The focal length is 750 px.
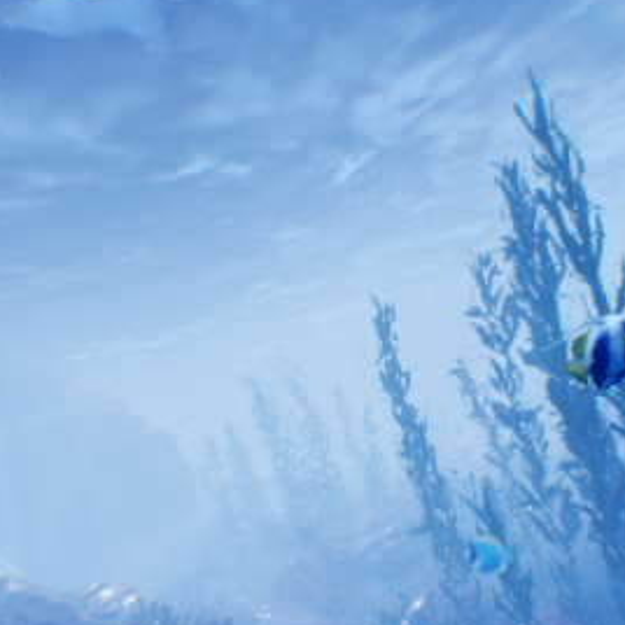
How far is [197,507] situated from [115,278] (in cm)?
1419

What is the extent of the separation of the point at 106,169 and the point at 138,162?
75cm

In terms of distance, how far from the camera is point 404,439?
1398cm

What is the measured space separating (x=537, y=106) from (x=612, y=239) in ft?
207

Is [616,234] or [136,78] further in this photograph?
[616,234]

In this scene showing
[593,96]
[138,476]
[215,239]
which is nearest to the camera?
[593,96]

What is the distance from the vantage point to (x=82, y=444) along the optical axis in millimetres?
36046

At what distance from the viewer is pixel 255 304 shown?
141 ft

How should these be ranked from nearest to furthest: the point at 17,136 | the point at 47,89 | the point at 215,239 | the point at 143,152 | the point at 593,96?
1. the point at 47,89
2. the point at 17,136
3. the point at 143,152
4. the point at 593,96
5. the point at 215,239

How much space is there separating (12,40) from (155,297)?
2132 cm

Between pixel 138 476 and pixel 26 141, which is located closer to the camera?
pixel 26 141

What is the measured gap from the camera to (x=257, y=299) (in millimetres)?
41688

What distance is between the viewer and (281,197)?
80.5ft

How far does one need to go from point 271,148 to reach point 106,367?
1274 inches

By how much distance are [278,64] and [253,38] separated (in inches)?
51.8

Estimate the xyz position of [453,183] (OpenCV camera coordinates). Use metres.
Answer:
(5.69, -5.02, 29.25)

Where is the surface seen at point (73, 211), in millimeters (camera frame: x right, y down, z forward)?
(-6055, -2554, 20533)

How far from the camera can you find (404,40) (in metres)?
16.2

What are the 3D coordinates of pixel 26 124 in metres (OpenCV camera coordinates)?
(-5.34, -3.53, 15.33)

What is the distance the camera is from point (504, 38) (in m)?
17.5

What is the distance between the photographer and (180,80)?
1525cm

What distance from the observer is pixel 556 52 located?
19.1m

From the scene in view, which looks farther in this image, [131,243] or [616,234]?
[616,234]
